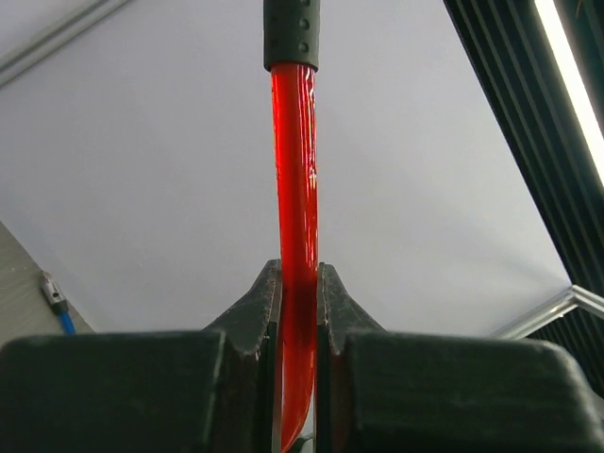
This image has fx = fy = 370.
What's the as-the-crow-flies distance from the point at (451, 100) to the point at (478, 50)? In centimetres, please. Number only.
216.9

Checking: how far is the point at (394, 117) from the point at (317, 272)? In centimetres, please. Number only.
69.1

How much farther than the point at (210, 194) is the point at (478, 50) from the camera? In centimetres, please. Number only.
174.1

